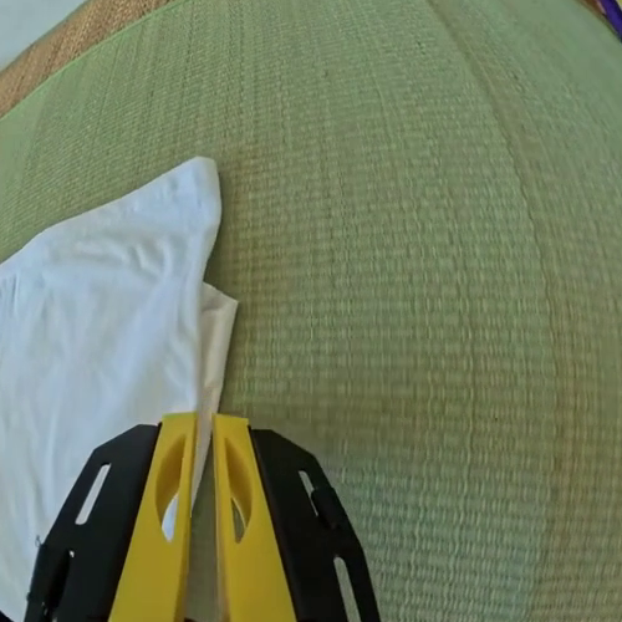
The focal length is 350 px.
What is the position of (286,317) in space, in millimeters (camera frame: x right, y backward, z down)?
(-15, -225, 4)

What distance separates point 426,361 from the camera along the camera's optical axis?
199 millimetres

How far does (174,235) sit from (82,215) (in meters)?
0.133

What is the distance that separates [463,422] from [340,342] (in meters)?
0.084

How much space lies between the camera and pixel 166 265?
25.1 cm

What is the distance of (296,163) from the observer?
25.9 centimetres

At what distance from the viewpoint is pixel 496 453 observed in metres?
0.175

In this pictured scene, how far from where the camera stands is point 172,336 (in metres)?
0.230

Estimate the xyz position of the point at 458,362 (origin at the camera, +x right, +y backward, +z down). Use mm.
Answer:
(84, -195, 24)

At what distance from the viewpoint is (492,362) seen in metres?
0.191

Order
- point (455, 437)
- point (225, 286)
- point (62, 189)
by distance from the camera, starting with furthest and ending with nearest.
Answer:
point (62, 189)
point (225, 286)
point (455, 437)

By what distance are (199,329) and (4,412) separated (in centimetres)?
25.7

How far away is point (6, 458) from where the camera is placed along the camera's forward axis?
0.238 meters

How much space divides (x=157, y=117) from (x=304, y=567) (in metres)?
0.395

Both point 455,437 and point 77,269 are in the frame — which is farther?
point 77,269

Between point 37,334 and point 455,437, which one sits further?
point 37,334

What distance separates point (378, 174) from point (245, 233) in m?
0.100

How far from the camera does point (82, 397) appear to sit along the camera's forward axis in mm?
235

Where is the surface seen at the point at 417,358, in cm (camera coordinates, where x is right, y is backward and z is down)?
(6.1, -20.1, 2.4)

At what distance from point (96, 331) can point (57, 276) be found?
94 millimetres

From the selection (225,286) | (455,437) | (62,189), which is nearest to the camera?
(455,437)

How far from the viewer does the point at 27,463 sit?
0.228 m

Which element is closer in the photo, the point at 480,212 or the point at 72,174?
the point at 480,212
